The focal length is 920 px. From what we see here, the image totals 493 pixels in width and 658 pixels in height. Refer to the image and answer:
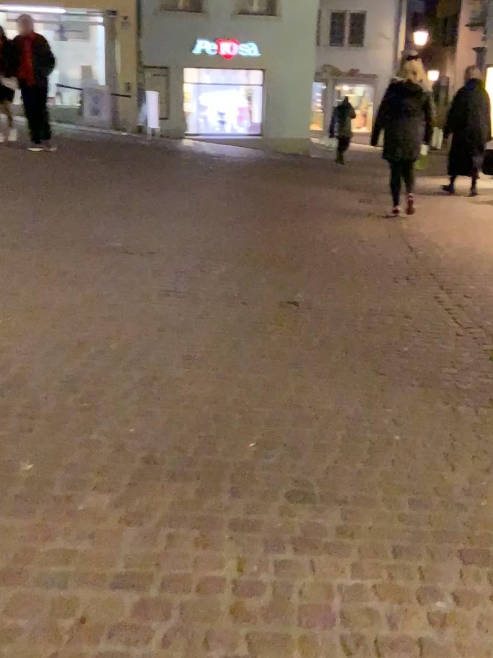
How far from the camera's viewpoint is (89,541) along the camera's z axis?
254 cm

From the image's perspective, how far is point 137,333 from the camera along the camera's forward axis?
4.39m

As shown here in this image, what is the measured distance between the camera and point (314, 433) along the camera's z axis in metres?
3.42

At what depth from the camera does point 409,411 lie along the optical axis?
373 centimetres

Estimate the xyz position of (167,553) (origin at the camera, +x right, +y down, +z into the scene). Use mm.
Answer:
(-216, 614, 2500)

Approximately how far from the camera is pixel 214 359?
163 inches

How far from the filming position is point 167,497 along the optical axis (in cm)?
284

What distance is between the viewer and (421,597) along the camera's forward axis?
93.2 inches

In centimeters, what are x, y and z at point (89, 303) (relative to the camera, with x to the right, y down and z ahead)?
(-80, -13, 475)

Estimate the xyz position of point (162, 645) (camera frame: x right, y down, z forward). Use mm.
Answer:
(-192, 727, 2107)

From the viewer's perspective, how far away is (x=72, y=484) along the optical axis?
113 inches

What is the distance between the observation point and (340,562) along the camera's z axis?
2510mm
